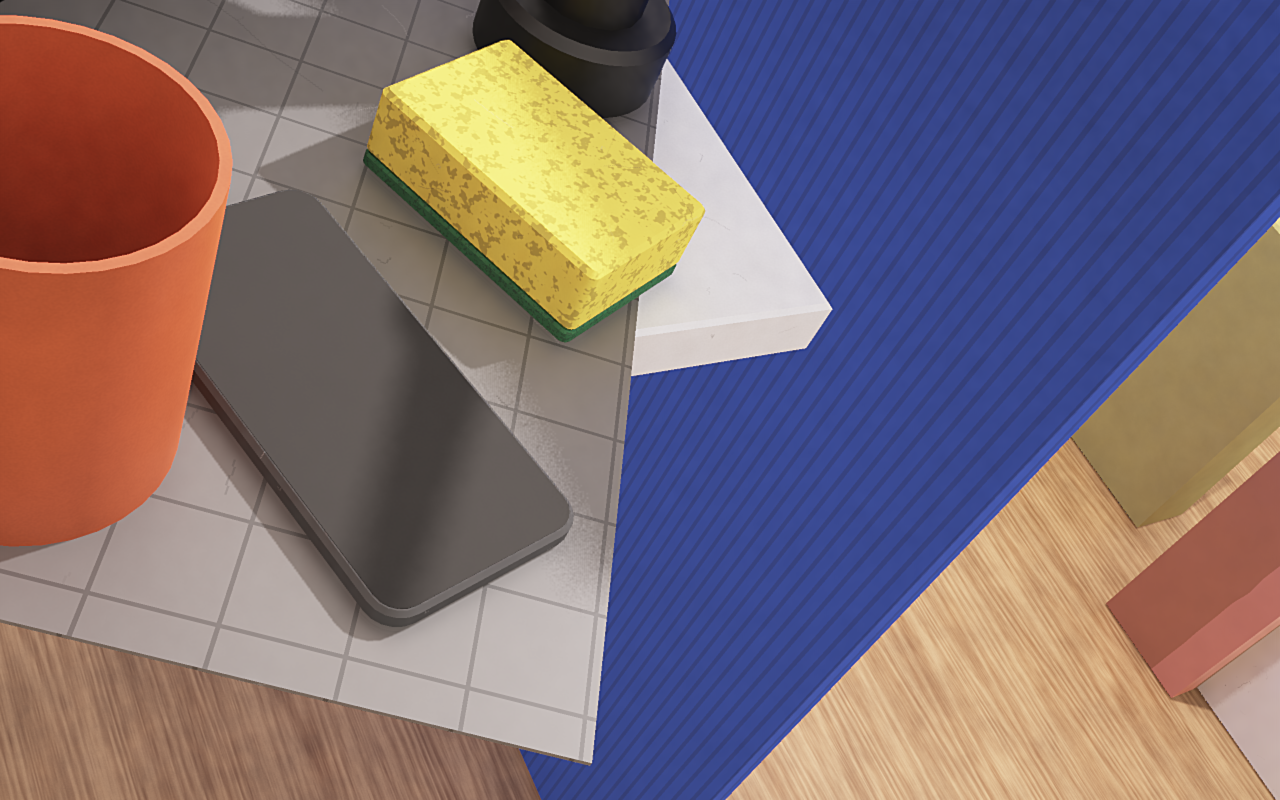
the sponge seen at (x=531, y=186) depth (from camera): 48 cm
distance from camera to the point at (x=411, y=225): 50 cm
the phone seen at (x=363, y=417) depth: 43 cm
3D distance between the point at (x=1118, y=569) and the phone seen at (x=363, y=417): 164 cm
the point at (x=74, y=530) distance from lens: 37 cm
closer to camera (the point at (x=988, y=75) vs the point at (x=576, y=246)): The point at (x=576, y=246)
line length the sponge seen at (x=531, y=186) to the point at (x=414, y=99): 5 cm
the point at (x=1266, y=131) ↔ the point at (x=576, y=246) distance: 36 cm
